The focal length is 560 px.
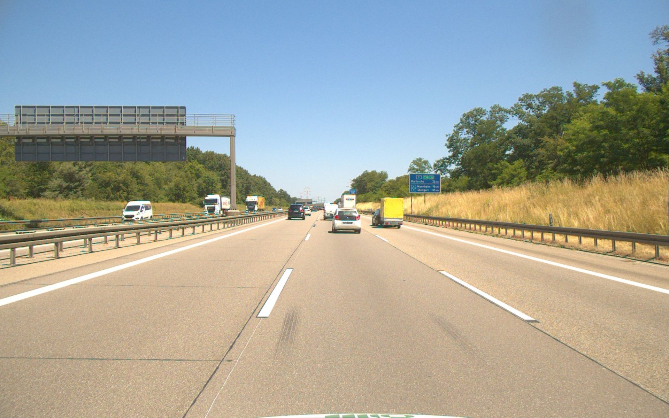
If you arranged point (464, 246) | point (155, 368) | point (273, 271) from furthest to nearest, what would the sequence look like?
point (464, 246), point (273, 271), point (155, 368)

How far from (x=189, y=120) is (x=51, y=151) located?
12.0m

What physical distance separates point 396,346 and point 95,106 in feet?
158

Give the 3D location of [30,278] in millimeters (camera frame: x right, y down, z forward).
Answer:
(-6031, 1355, 10976)

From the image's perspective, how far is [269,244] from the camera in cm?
2167

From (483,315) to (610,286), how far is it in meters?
4.63

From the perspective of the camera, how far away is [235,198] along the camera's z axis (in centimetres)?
4766

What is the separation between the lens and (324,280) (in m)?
11.4

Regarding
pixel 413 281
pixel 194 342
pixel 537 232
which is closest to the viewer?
pixel 194 342

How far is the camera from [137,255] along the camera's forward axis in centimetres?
1636

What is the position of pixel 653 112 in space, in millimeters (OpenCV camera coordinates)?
(21621, -6109, 38779)

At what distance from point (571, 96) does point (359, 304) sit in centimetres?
7547

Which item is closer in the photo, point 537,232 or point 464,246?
point 464,246

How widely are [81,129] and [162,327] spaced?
45252mm

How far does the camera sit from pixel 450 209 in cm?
5470

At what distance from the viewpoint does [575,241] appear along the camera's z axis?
23612mm

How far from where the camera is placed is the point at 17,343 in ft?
19.3

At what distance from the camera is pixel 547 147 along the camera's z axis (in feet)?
245

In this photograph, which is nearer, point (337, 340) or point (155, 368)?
point (155, 368)

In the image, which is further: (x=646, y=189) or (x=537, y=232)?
(x=537, y=232)

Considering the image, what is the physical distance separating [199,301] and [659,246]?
16368 mm

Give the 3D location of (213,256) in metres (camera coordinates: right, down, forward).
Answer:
(-3.57, 1.38, 15.87)

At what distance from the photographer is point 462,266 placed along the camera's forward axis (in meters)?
14.3
